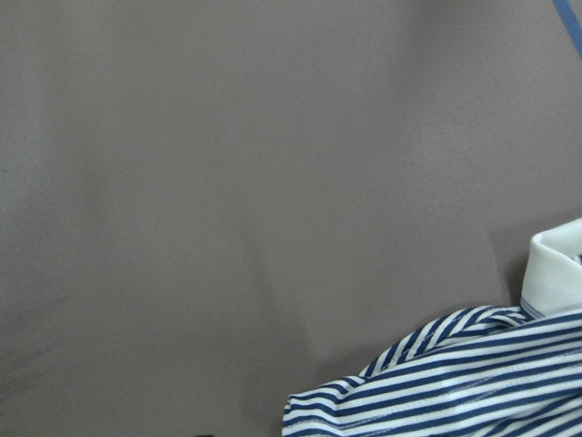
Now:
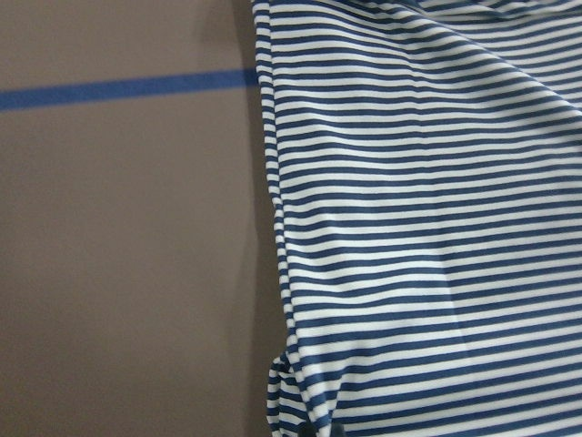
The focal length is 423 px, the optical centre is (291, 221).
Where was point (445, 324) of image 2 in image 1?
out of view
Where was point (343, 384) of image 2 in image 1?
out of view
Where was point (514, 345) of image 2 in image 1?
out of view
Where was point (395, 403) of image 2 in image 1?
out of view
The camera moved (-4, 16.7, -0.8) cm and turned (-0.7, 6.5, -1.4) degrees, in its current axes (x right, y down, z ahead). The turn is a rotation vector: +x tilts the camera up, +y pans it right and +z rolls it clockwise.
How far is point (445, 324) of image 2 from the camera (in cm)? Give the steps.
In image 1: out of view, so can't triangulate
Estimated depth ≈ 20.1 cm
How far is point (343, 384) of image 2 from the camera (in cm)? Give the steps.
In image 1: out of view, so can't triangulate
Estimated depth ≈ 18.2 cm
